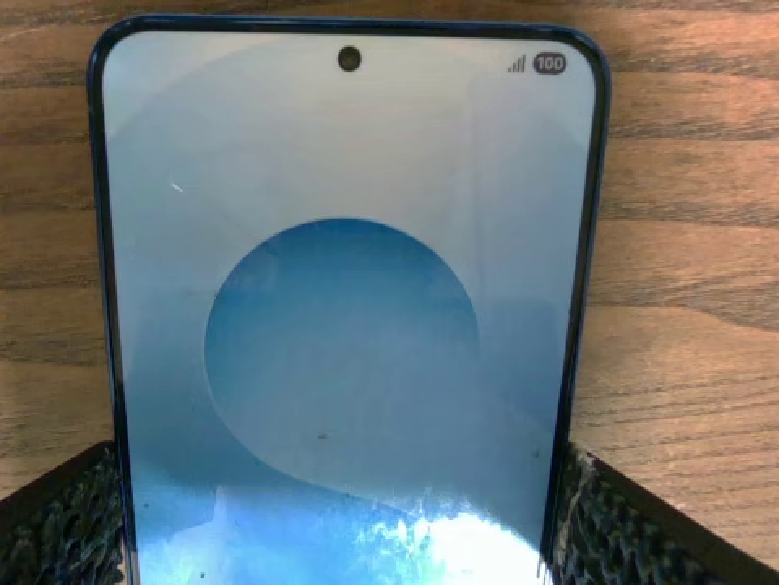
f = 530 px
gap fingertips the phone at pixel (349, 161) (centimeters): 5.6
